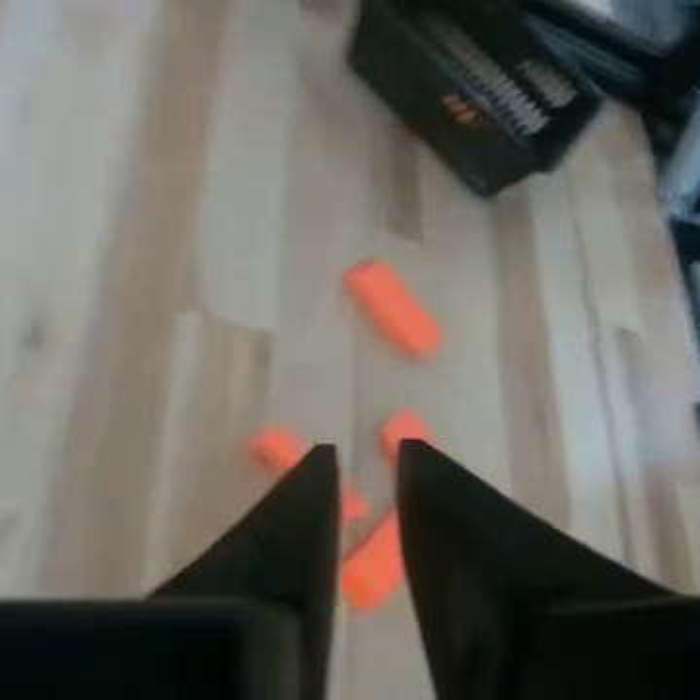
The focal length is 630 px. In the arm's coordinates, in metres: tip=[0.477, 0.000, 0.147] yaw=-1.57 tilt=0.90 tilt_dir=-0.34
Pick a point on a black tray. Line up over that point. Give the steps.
Black tray: at (477, 88)
Spot straight below the gripper: (180, 583)
Gap right in the picture ≈ 0.131 m
Gap up in the picture ≈ 0.271 m
Picture right, in the arm's axes = (cos(yaw), sin(yaw)) = (cos(-1.57), sin(-1.57)) = (0.001, -1.000)
Picture up, in the arm's axes = (-sin(yaw), cos(yaw)) = (1.000, 0.001)
Move = gap right × picture right + gap up × picture up = 0.131 × (0.001, -1.000) + 0.271 × (1.000, 0.001) = (0.271, -0.131) m
Target = tip + move = (0.477, 0.000) + (0.271, -0.131) = (0.748, -0.131) m
Length of the move = √(0.271² + (-0.131)²) = 0.301 m
Lined up before moving (within 0.02 m)? 0.301 ≥ 0.02, so no
